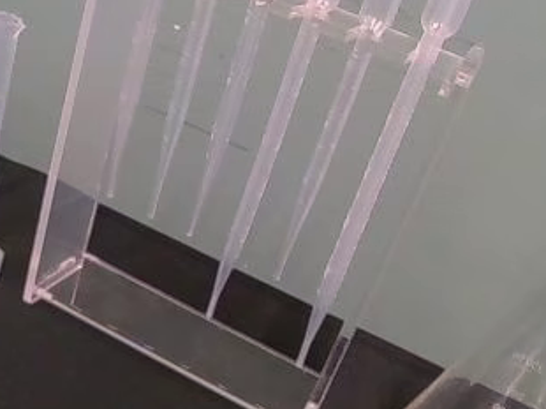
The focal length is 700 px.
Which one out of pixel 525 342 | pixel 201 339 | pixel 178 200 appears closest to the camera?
pixel 525 342

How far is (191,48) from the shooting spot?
296 mm

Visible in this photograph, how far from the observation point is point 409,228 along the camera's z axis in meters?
0.66

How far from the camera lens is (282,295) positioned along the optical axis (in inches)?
16.57

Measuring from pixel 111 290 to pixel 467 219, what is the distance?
0.38m

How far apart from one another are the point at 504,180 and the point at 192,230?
292 millimetres

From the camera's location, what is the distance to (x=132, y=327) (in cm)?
34.5

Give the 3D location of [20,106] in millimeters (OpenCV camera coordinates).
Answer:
(-282, -109, 770)

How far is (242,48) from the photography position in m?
0.29

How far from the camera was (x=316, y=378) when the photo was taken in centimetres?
35.1

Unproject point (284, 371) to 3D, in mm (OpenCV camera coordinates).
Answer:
(6, 84, 350)

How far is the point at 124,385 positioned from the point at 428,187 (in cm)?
39.4

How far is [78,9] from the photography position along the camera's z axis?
27.88 inches

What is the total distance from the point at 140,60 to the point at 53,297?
0.13m

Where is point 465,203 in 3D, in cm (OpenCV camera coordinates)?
(17.4, -0.1, 62.9)

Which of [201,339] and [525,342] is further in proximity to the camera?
[201,339]

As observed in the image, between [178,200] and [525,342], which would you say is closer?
[525,342]

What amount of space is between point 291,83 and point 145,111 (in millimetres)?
449

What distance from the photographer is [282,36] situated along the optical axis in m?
0.65

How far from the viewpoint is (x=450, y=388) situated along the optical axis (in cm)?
27.7

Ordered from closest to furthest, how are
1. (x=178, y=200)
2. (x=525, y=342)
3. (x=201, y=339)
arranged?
1. (x=525, y=342)
2. (x=201, y=339)
3. (x=178, y=200)

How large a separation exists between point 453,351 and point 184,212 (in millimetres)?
300
